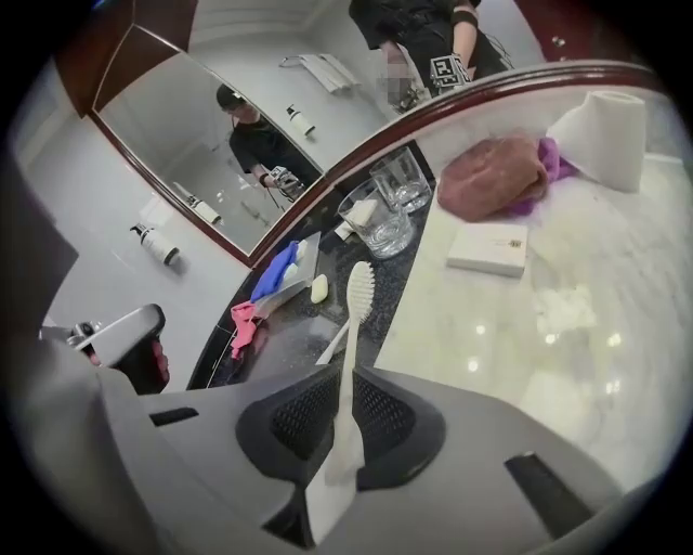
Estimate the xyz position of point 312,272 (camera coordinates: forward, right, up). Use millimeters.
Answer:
(311, -68, 17)

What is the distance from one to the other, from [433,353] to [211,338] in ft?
2.060

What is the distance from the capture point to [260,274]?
54.3 centimetres

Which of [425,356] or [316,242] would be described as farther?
[316,242]

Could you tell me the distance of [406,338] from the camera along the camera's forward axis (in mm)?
146

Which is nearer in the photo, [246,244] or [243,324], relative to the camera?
[243,324]

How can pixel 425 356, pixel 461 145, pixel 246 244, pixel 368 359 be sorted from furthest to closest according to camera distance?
pixel 246 244 → pixel 461 145 → pixel 368 359 → pixel 425 356

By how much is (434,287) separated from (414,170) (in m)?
0.197

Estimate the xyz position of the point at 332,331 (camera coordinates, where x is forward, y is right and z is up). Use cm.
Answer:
(22.1, -2.0, -6.9)

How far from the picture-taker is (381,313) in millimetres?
184

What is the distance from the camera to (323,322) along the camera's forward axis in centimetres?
24.7

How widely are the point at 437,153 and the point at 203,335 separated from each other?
2.565 feet

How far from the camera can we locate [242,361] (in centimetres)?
36.3

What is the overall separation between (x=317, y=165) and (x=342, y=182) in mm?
80

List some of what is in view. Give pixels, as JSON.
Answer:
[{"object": "white toothbrush", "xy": [356, 289]}]

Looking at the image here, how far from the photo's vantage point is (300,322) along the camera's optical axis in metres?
0.292

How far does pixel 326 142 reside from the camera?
697mm

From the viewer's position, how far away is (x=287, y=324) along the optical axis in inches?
12.70
